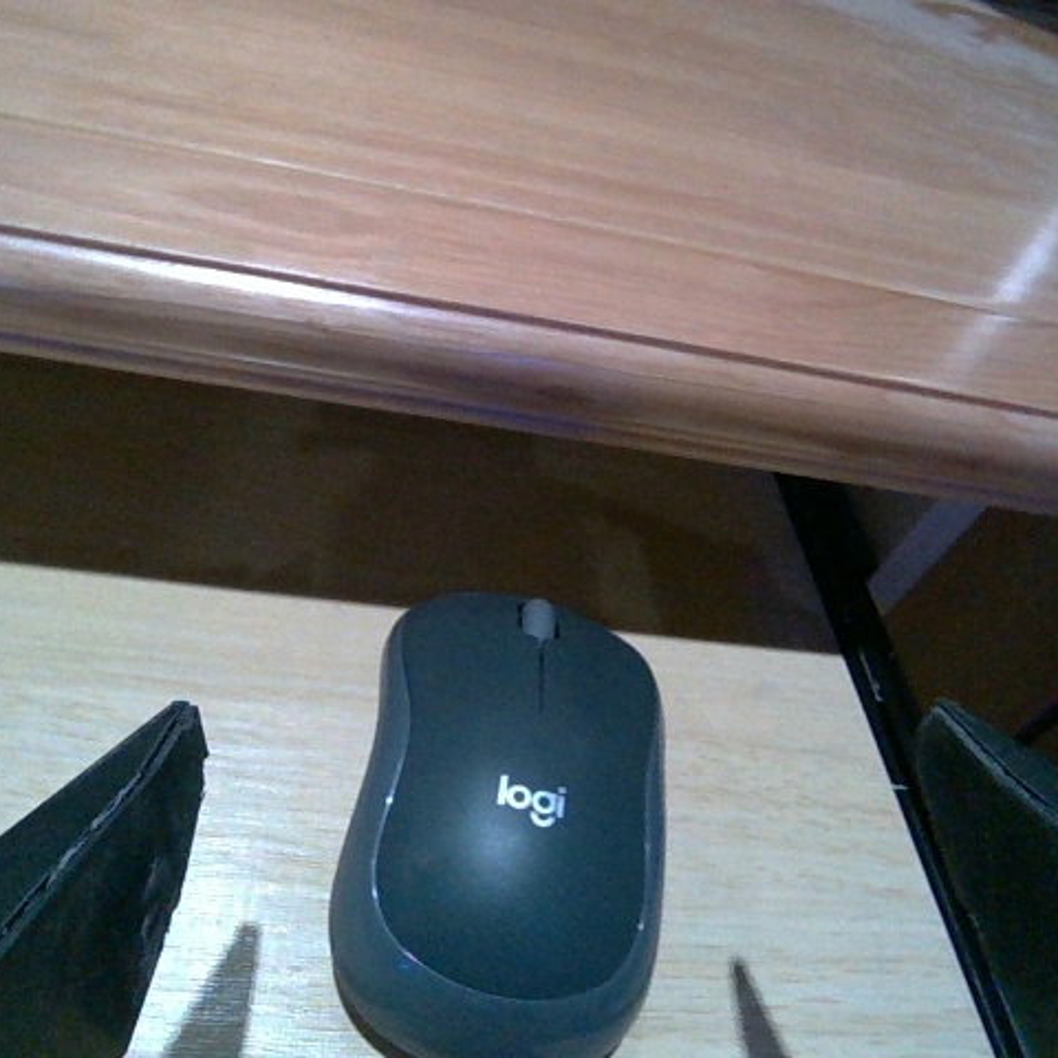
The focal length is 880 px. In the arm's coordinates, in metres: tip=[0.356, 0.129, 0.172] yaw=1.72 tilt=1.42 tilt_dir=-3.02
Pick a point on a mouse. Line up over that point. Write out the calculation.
Mouse: at (497, 880)
Where the gripper would land: (476, 936)
Offset right in the image ≈ 0.002 m
Offset up in the image ≈ 0.008 m
Image right, in the arm's axes = (cos(yaw), sin(yaw)) = (cos(1.72), sin(1.72)) = (-0.149, 0.989)
Image up, in the arm's axes = (-sin(yaw), cos(yaw)) = (-0.989, -0.149)
Move = offset right × image right + offset up × image up = 0.002 × (-0.149, 0.989) + 0.008 × (-0.989, -0.149) = (-0.008, 0.001) m
Target = tip + move = (0.356, 0.129) + (-0.008, 0.001) = (0.348, 0.130) m
Distance to move = √((-0.008)² + 0.001²) = 0.008 m
Lined up to begin with (within 0.02 m)? 0.008 < 0.02, so yes
